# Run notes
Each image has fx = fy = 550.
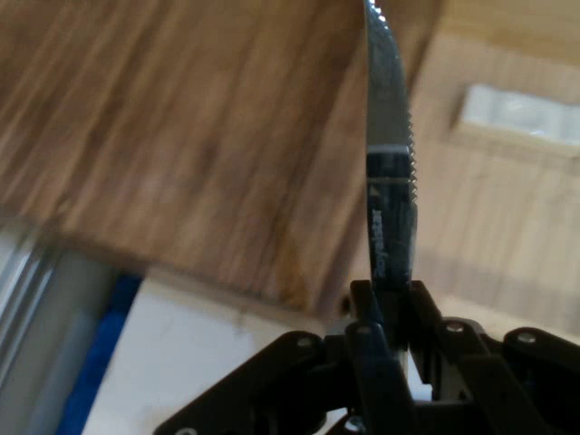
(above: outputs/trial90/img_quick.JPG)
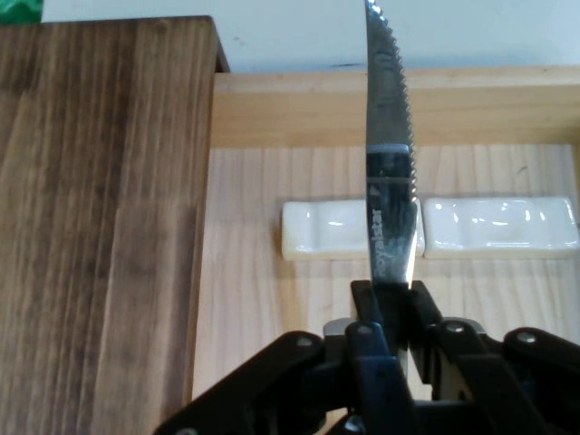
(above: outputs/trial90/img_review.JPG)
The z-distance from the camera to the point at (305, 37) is 513 millimetres.
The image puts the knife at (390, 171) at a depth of 169 millimetres.
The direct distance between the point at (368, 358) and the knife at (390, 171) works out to 70 millimetres.
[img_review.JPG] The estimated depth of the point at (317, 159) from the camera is 448 millimetres.
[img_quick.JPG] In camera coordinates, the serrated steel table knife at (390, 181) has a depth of 168 millimetres.
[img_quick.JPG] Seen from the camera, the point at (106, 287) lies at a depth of 779 millimetres.
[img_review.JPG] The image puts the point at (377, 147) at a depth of 169 millimetres.
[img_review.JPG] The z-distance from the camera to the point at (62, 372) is 305 millimetres.
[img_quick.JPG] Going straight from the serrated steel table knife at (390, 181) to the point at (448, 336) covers 54 millimetres.
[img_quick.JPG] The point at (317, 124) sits 400 millimetres from the camera.
